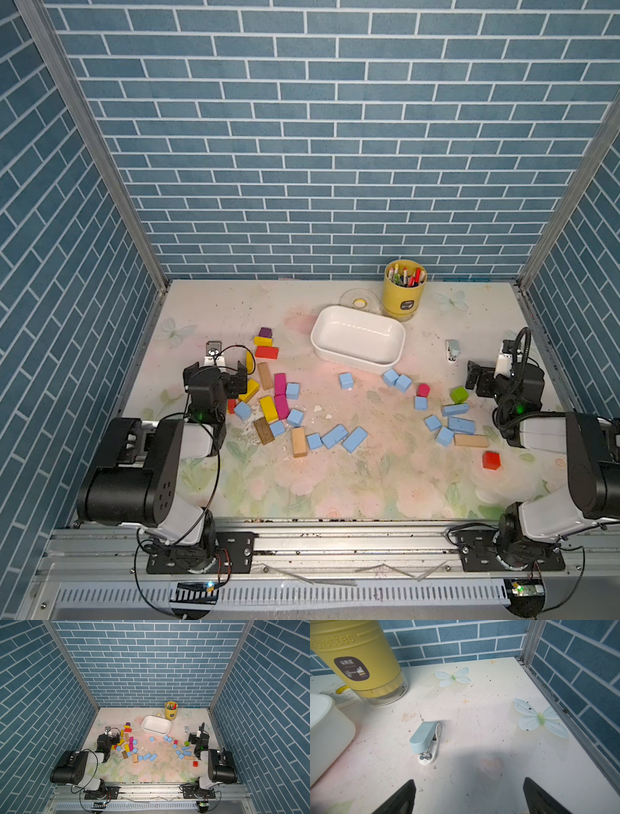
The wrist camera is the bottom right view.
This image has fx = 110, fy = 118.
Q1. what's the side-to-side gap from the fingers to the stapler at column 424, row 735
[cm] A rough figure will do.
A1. The lateral offset of the stapler at column 424, row 735 from the gripper fingertips is 6 cm left.

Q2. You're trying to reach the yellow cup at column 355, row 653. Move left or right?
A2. To bring the tool in line with the yellow cup at column 355, row 653, nudge it left.

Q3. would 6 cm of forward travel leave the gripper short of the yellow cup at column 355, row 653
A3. Yes

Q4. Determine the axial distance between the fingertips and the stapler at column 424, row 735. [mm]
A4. Along the gripper's pointing direction, the stapler at column 424, row 735 lies ahead of the fingertips by 65 mm.

